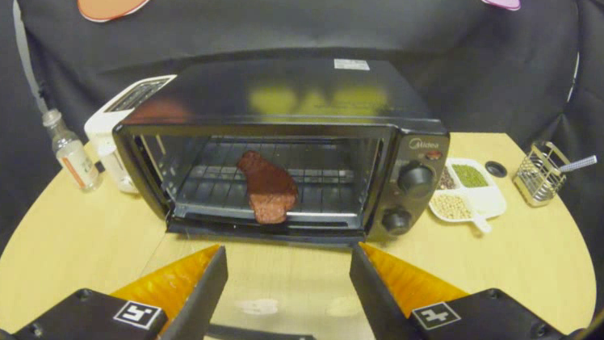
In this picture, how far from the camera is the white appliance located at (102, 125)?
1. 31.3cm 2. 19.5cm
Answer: 1.
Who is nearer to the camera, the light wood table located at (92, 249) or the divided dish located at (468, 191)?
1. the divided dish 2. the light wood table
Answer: 2.
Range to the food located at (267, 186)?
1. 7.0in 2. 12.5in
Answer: 2.
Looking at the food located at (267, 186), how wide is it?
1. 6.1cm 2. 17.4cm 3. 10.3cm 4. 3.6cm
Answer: 1.
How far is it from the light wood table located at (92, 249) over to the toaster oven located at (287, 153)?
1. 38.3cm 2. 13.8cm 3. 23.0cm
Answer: 1.
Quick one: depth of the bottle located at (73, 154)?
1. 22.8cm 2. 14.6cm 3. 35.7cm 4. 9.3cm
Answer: 3.
